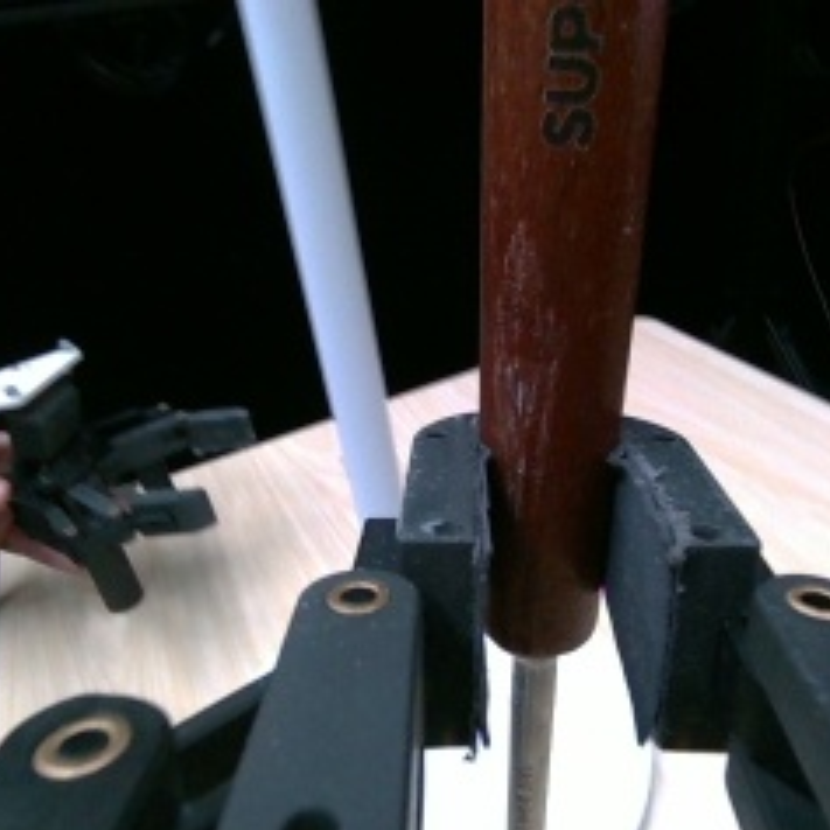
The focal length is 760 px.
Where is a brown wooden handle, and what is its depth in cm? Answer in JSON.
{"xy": [576, 50], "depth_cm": 7.0}
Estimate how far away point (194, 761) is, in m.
0.06
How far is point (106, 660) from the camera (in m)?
0.45
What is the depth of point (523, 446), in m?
0.09
